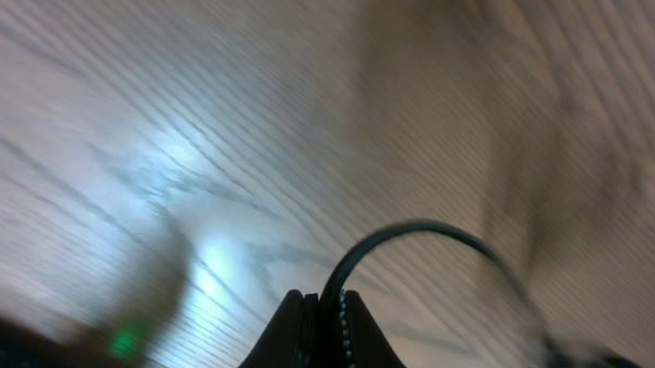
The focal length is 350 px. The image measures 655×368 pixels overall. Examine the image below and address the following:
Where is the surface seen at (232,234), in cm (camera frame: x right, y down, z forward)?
(-6.7, 3.5, 24.5)

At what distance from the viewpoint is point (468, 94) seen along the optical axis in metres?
0.227

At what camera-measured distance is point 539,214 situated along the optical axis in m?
0.262

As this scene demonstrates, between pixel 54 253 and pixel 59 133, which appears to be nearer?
pixel 59 133

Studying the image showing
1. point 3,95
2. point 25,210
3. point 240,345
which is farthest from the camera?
point 240,345

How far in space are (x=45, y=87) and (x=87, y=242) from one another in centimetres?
10.3

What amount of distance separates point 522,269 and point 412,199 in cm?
11.4

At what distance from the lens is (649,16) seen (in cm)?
22.2

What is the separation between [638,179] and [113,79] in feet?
1.206

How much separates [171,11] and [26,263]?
0.200 m

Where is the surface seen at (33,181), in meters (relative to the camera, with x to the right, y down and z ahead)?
(-0.189, -0.002, 0.221)

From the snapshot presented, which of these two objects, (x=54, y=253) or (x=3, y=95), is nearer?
(x=3, y=95)

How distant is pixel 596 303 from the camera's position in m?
0.296

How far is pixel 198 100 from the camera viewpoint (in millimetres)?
214

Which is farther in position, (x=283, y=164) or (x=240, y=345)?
(x=240, y=345)

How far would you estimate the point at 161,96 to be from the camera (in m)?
0.211

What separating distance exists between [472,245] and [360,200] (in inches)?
3.78

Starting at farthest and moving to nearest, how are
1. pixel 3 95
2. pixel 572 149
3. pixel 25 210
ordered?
pixel 572 149 → pixel 25 210 → pixel 3 95

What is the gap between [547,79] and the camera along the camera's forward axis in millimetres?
229

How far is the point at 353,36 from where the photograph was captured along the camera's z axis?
0.210 meters

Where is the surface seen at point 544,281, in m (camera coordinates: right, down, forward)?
(0.177, 0.079, 0.283)

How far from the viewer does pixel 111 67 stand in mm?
203

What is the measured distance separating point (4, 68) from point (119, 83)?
2.48 inches
